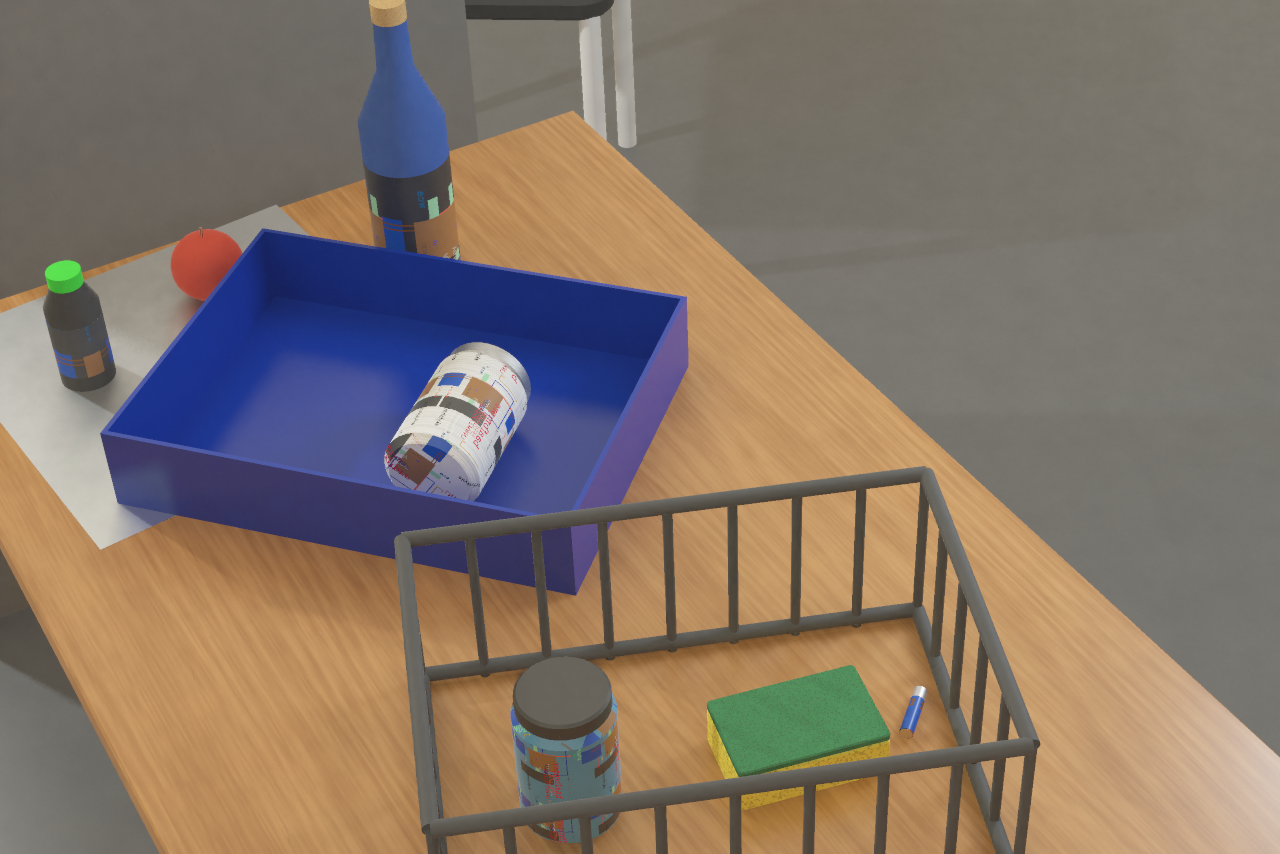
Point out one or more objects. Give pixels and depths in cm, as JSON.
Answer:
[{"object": "battery", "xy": [913, 712], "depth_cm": 156.6}, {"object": "jar", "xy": [460, 423], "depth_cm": 172.6}]

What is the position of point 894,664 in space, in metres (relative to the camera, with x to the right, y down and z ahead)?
(0.189, 0.177, 1.618)

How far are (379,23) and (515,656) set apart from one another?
0.56 metres

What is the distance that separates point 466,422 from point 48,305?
1.322 feet

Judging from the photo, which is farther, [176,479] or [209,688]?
[176,479]

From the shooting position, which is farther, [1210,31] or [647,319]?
[1210,31]

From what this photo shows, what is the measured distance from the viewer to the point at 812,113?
3382 mm

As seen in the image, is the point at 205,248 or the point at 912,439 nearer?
the point at 912,439

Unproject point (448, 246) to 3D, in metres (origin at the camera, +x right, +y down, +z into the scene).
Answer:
(-0.171, -0.161, 1.943)

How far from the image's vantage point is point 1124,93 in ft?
11.14

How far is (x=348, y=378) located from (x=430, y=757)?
0.60m

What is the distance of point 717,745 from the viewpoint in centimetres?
153.5

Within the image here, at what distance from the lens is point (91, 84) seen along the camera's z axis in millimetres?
2254

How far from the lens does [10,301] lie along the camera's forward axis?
2.02 meters

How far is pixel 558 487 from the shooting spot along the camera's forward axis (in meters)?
1.78

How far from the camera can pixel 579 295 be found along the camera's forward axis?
1887 mm

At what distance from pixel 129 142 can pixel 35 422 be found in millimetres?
531

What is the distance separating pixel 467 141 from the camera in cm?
254.1
